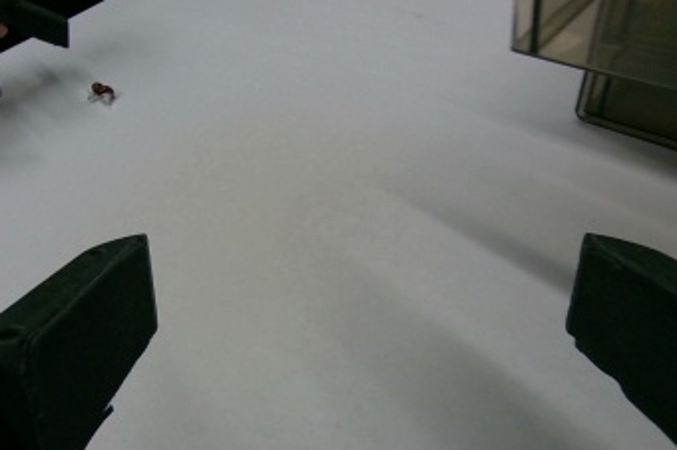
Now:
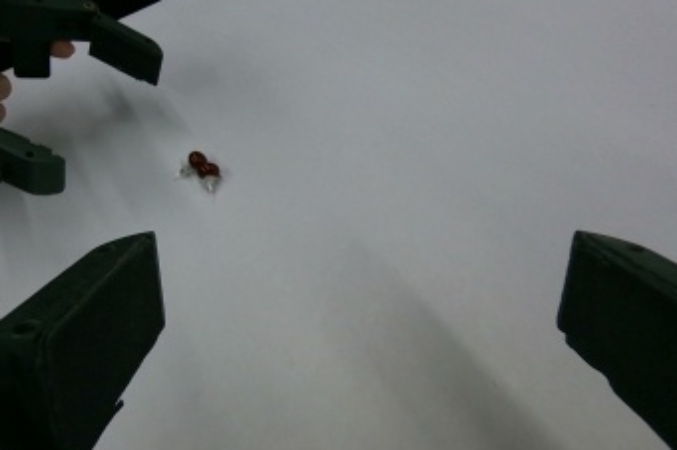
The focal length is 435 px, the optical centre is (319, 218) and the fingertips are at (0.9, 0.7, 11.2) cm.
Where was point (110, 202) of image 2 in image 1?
[45, 125]
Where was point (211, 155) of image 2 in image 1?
[108, 83]
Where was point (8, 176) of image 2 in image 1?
out of view
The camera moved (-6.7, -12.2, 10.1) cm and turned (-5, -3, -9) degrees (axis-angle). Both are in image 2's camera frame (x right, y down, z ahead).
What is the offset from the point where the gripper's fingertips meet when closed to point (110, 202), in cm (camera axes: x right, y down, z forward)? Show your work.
Match in image 1: (45, 125)
Lens distortion: small
Corrected for the turn = (45, 125) rotated by (5, 3, 9) degrees = (90, 48)
Shift in y = 48 - 202 = -154 px
Pixels from centre = 48 - 218 = -170 px
Depth = (focal length · move down - pixels from centre · move ahead) / shift = (435 · (-12.2) - (-170) · 10.1) / (-154) = (-5307 - (-1717)) / (-154) = -3590 / (-154) = 23.3 cm
Right of the camera = (x - centre x) · depth / focal length = (110 - 319) · 23.3 / 435 = -11.2 cm
Down from the camera = (y - centre y) · depth / focal length = (202 - 218) · 23.3 / 435 = -0.9 cm
From the fingertips = (right, down, depth) - fingertips = (-11.2, -0.9, 23.3) - (0.9, 0.7, 11.2) = (-12.1, -1.6, 12.1) cm
Is that point where the fingertips would close? no
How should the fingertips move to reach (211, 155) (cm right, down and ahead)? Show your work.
Match in image 1: (108, 83)
Lens distortion: small
Corrected for the turn = (108, 83) rotated by (5, 3, 9) degrees = (155, 13)
Shift in y = 13 - 155 = -142 px
Pixels from centre = 13 - 218 = -205 px
Depth = (focal length · move down - pixels from centre · move ahead) / shift = (435 · (-12.2) - (-205) · 10.1) / (-142) = (-5307 - (-2070.5)) / (-142) = -3236.5 / (-142) = 22.8 cm
Right of the camera = (x - centre x) · depth / focal length = (211 - 319) · 22.8 / 435 = -5.7 cm
Down from the camera = (y - centre y) · depth / focal length = (155 - 218) · 22.8 / 435 = -3.3 cm
From the fingertips = (right, down, depth) - fingertips = (-5.7, -3.3, 22.8) - (0.9, 0.7, 11.2) = (-6.6, -4.0, 11.6) cm
Is that point where the fingertips would close? no
